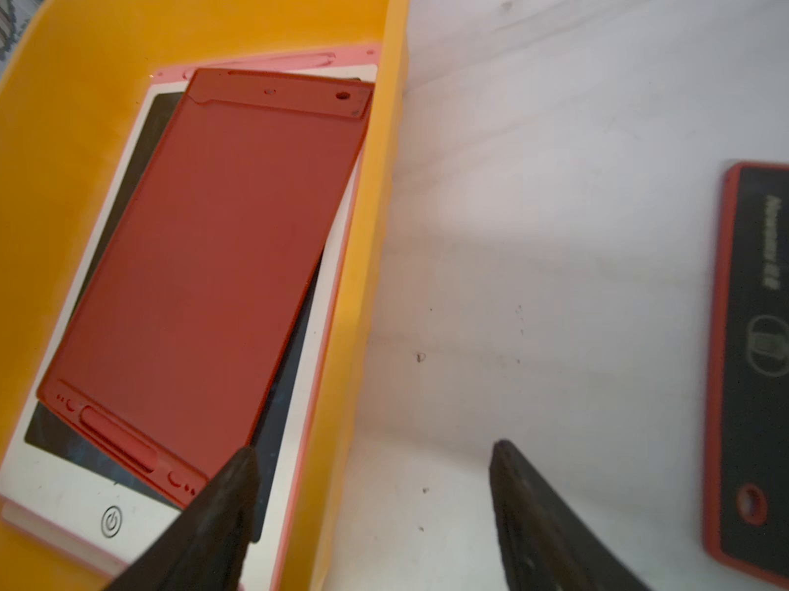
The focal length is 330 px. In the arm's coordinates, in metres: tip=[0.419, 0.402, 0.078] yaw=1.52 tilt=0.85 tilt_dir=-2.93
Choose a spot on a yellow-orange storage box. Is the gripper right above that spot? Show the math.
Yellow-orange storage box: at (9, 205)
Spot straight below the gripper: (408, 451)
Error right in the image: about -0.210 m
Error up in the image: about 0.114 m
Image right, in the arm's axes = (cos(yaw), sin(yaw)) = (cos(1.52), sin(1.52)) = (0.051, 0.999)
Image up, in the arm's axes = (-sin(yaw), cos(yaw)) = (-0.999, 0.051)
Move = error right * image right + error up * image up = -0.210 * (0.051, 0.999) + 0.114 * (-0.999, 0.051) = (-0.125, -0.204) m
New position = tip + move = (0.419, 0.402) + (-0.125, -0.204) = (0.294, 0.198) m
Length of the move = sqrt((-0.125)^2 + (-0.204)^2) = 0.239 m
Lined up (within 0.02 m)? 0.239 >= 0.02, so no
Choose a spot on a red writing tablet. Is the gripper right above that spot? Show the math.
Red writing tablet: at (209, 267)
Spot straight below the gripper: (408, 451)
Error right in the image: about -0.099 m
Error up in the image: about 0.082 m
Image right, in the arm's axes = (cos(yaw), sin(yaw)) = (cos(1.52), sin(1.52)) = (0.051, 0.999)
Image up, in the arm's axes = (-sin(yaw), cos(yaw)) = (-0.999, 0.051)
Move = error right * image right + error up * image up = -0.099 * (0.051, 0.999) + 0.082 * (-0.999, 0.051) = (-0.087, -0.095) m
New position = tip + move = (0.419, 0.402) + (-0.087, -0.095) = (0.332, 0.307) m
Length of the move = sqrt((-0.087)^2 + (-0.095)^2) = 0.129 m
Lined up (within 0.02 m)? 0.129 >= 0.02, so no
